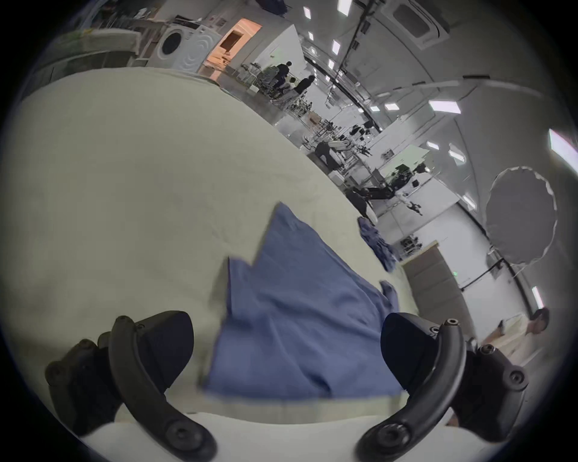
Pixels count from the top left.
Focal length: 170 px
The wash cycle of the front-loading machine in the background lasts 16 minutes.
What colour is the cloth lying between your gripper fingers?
Blue.
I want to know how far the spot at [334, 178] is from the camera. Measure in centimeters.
329.1
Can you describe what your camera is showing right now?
A piece of blue fabric lies on a pale surface between my dark gripper fingers, with a large, brightly lit workspace and washing machines in the background.
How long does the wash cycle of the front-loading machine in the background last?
Its wash cycle lasts 16 minutes.
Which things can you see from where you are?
Blue cloth, pale surface, gripper fingers, washing machines, ceiling lights, people.
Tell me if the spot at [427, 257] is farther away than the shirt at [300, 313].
yes
